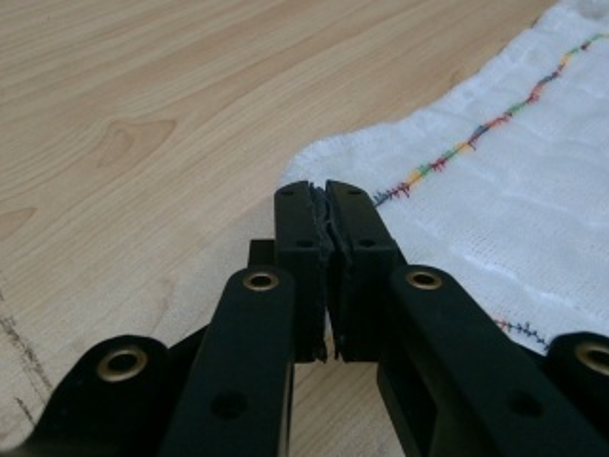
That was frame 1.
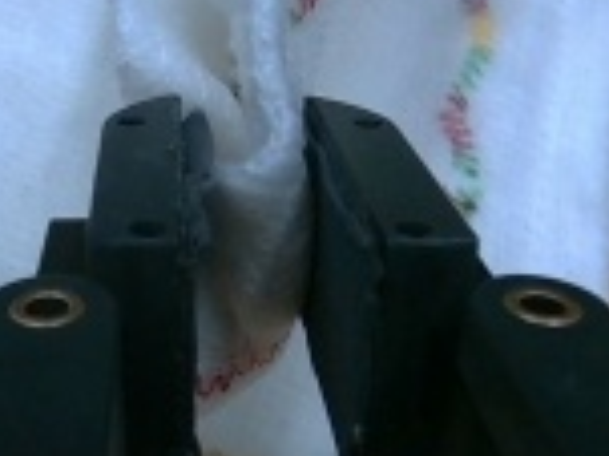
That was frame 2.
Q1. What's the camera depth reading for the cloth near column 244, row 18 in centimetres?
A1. Roughly 10.3 cm

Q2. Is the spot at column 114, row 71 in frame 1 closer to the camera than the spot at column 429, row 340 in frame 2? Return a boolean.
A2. False

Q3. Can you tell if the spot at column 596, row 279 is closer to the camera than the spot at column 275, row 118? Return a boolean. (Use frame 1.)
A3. True

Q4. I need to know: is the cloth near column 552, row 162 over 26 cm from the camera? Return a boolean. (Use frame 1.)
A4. False

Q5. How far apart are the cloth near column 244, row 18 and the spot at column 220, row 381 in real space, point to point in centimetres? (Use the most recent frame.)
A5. Roughly 4.3 cm

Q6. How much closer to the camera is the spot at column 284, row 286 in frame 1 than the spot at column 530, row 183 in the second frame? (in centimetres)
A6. 8.1 cm

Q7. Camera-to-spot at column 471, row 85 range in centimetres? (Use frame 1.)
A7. Roughly 21.4 cm

